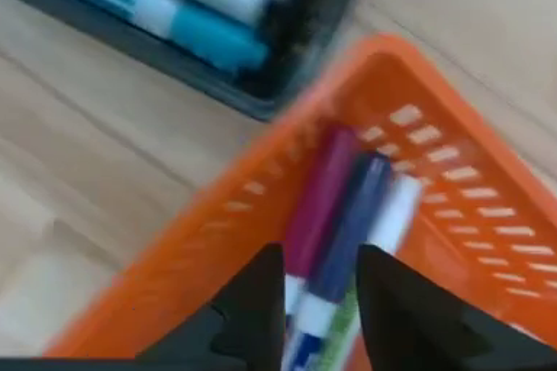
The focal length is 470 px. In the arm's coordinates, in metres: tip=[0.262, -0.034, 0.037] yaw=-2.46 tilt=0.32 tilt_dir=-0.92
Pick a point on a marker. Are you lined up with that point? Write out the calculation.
Marker: pixel (318, 338)
Going straight down, the gripper lands at: (312, 241)
Error right in the image ≈ 0.001 m
Error up in the image ≈ -0.027 m
Image right, in the arm's axes = (cos(yaw), sin(yaw)) = (cos(-2.46), sin(-2.46)) = (-0.777, -0.630)
Image up, in the arm's axes = (-sin(yaw), cos(yaw)) = (0.630, -0.777)
Move = error right * image right + error up * image up = 0.001 * (-0.777, -0.630) + (-0.027) * (0.630, -0.777) = (-0.018, 0.020) m
Goal = tip + move = (0.262, -0.034) + (-0.018, 0.020) = (0.244, -0.014) m
Distance to move = sqrt((-0.018)^2 + 0.020^2) = 0.027 m
Lined up (within 0.02 m)? 0.027 >= 0.02, so no
